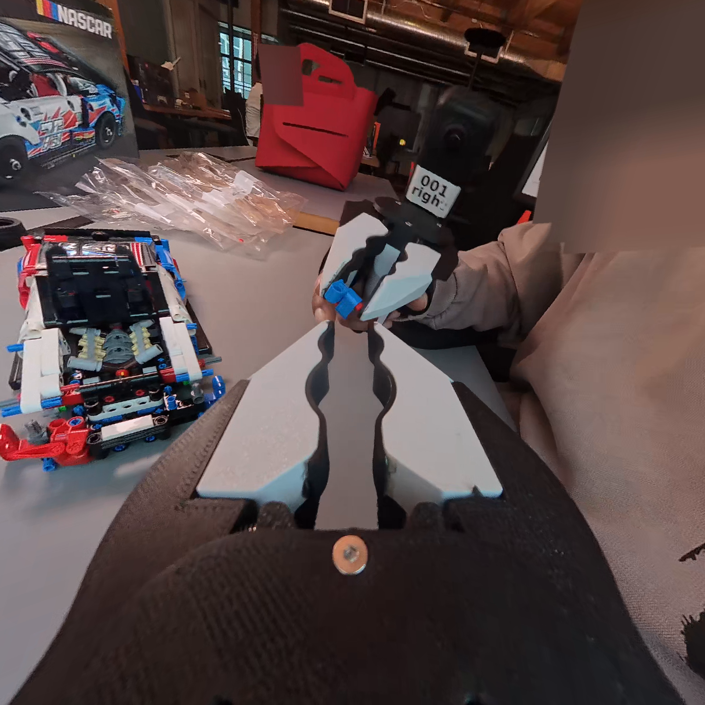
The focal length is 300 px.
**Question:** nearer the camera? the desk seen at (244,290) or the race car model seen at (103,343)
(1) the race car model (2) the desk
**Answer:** 1

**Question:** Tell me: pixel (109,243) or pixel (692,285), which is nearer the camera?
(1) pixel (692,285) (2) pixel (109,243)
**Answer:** 1

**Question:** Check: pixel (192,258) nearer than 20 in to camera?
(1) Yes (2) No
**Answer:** 1

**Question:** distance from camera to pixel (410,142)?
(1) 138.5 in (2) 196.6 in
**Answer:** 2

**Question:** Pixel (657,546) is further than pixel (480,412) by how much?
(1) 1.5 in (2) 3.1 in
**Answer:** 2

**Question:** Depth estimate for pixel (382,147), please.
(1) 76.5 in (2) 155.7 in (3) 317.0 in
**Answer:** 2

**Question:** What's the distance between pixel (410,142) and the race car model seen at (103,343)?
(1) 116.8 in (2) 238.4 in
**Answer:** 2

